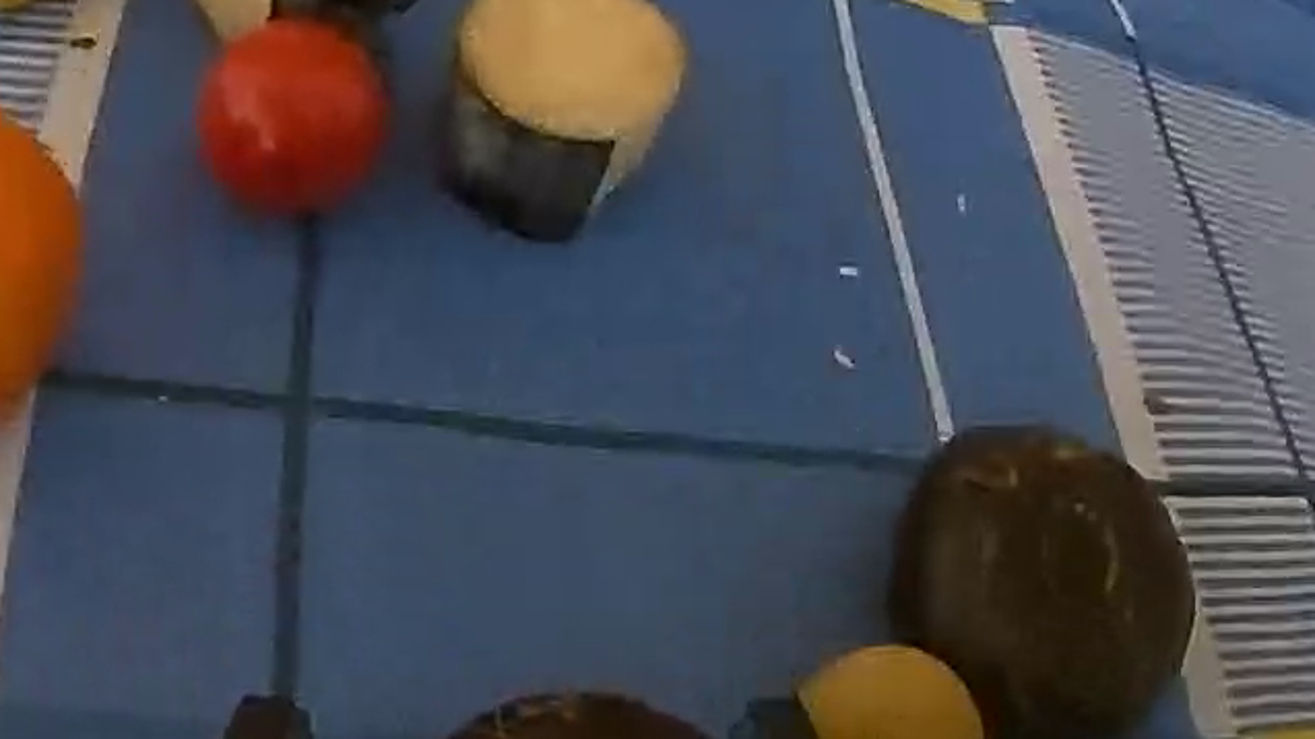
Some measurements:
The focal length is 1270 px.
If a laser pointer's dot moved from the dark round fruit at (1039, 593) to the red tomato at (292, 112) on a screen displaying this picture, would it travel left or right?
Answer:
Left
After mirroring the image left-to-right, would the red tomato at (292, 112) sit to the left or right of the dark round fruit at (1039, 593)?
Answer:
Right
